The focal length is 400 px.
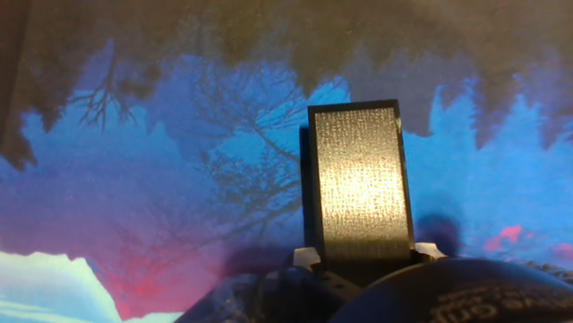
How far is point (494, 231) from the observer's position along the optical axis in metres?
0.238

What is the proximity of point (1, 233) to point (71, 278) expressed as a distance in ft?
0.163

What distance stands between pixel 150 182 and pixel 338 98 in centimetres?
12.3

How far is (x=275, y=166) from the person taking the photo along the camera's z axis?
0.795 feet

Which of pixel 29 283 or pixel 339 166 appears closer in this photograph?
pixel 339 166

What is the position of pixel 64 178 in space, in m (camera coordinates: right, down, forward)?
(-0.135, 0.008, 0.242)

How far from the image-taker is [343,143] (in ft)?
0.610

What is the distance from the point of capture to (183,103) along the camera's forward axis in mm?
245

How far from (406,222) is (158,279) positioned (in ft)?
0.486

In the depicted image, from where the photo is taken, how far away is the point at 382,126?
0.613 ft

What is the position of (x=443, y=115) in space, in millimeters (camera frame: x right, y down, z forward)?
(90, -29, 242)

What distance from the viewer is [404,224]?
0.589 ft

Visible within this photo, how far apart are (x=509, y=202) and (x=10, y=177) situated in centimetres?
29.6

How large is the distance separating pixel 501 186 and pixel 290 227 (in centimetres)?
12.7

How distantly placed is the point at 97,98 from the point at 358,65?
159mm

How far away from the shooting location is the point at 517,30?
244 mm

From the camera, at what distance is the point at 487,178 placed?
0.240m

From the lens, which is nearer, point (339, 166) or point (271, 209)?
point (339, 166)

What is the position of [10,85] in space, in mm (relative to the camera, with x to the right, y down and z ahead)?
(-171, -47, 246)

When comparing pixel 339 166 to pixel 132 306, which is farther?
pixel 132 306

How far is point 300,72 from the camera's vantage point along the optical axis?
0.245 metres
